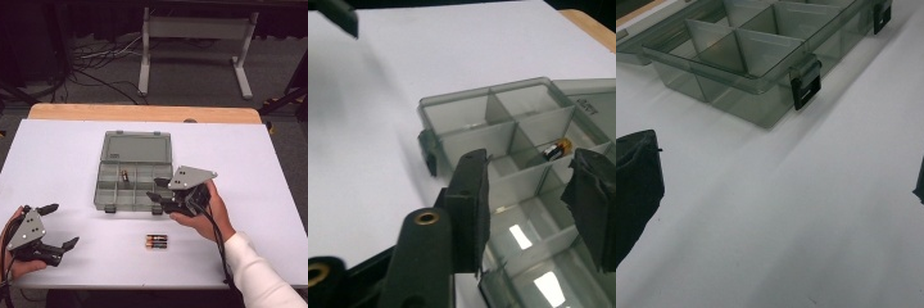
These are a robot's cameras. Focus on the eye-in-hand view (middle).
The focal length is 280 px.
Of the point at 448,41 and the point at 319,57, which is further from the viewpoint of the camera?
the point at 448,41

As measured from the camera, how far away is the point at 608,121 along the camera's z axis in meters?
0.280

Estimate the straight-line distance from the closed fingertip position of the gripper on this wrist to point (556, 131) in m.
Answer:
0.161

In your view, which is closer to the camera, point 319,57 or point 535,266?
point 535,266

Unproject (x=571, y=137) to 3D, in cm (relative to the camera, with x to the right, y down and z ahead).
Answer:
(10.6, -1.6, 25.7)

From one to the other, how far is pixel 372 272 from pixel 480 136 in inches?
6.41

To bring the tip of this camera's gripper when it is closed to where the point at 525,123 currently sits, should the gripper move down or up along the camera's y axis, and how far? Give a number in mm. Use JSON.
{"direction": "up", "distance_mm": 32}

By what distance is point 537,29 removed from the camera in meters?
0.436

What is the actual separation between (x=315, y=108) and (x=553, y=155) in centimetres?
22.9

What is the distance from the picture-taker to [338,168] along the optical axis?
24.1cm

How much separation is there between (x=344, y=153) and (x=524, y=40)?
29.8 centimetres

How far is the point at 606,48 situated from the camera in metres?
0.408

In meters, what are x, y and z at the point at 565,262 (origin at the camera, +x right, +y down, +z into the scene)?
(0.072, 0.076, 0.187)

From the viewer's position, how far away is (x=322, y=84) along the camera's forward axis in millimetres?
314

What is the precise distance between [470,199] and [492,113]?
0.196 m

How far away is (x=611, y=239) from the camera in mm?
65

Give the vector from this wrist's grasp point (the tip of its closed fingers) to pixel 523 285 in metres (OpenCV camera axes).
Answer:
(0.013, 0.079, 0.068)

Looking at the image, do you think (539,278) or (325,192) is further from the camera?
(325,192)

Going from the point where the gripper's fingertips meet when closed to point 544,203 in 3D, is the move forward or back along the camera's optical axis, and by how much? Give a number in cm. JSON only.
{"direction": "forward", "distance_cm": 10.4}

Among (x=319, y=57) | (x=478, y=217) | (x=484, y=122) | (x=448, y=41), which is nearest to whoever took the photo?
(x=478, y=217)

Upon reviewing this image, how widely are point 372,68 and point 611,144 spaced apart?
0.886 feet

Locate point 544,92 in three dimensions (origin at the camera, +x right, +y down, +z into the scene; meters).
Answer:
(0.085, -0.063, 0.277)

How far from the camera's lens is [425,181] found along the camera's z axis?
0.234 m

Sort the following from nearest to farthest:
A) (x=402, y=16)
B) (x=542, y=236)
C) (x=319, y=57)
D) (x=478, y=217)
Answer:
(x=478, y=217) → (x=542, y=236) → (x=319, y=57) → (x=402, y=16)

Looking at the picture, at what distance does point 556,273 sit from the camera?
0.182 meters

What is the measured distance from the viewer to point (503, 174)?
239 mm
